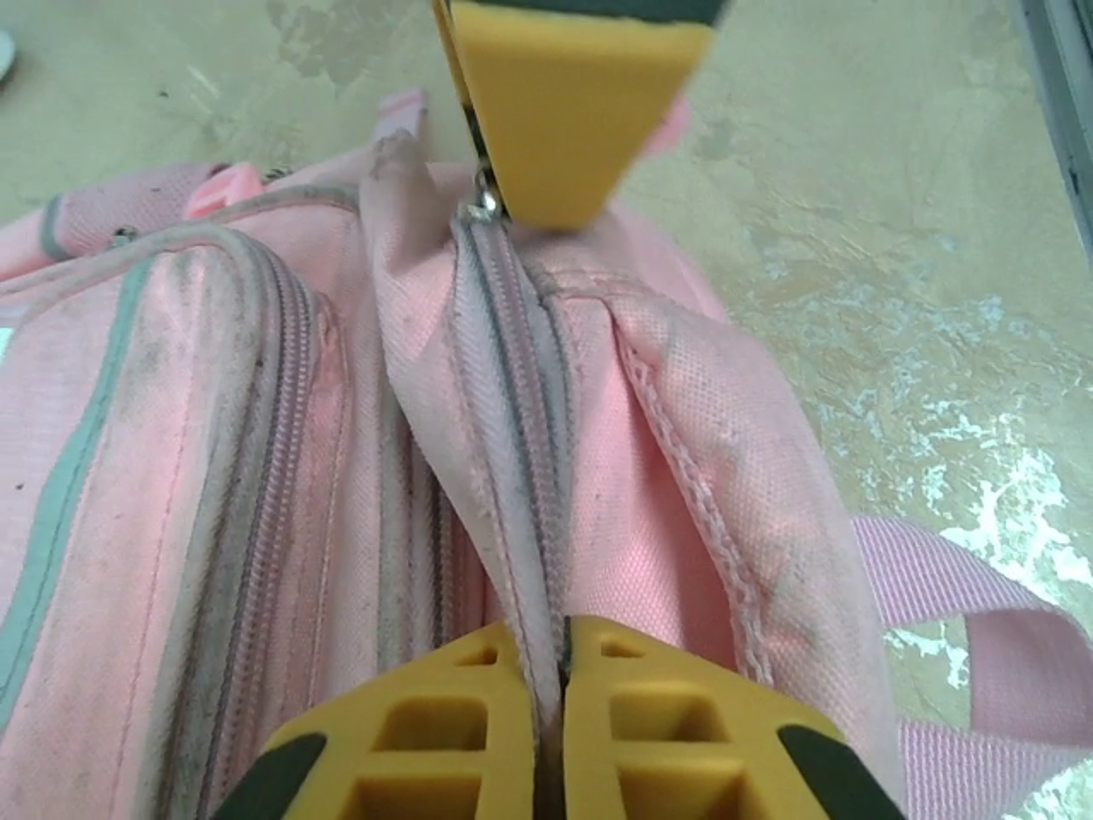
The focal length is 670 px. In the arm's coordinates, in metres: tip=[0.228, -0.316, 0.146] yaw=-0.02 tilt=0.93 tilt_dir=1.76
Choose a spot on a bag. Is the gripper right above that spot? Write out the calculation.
Bag: at (328, 426)
Where the gripper would land: (545, 648)
Offset right in the image ~ -0.047 m
Offset up in the image ~ 0.044 m
Image right, in the arm's axes = (cos(yaw), sin(yaw)) = (cos(-0.02), sin(-0.02)) = (1.000, -0.020)
Image up, in the arm's axes = (-sin(yaw), cos(yaw)) = (0.020, 1.000)
Move = offset right * image right + offset up * image up = -0.047 * (1.000, -0.020) + 0.044 * (0.020, 1.000) = (-0.046, 0.045) m
New position = tip + move = (0.228, -0.316) + (-0.046, 0.045) = (0.182, -0.271) m
Length of the move = sqrt((-0.046)**2 + 0.045**2) = 0.064 m
Lined up (within 0.02 m)? 0.064 >= 0.02, so no
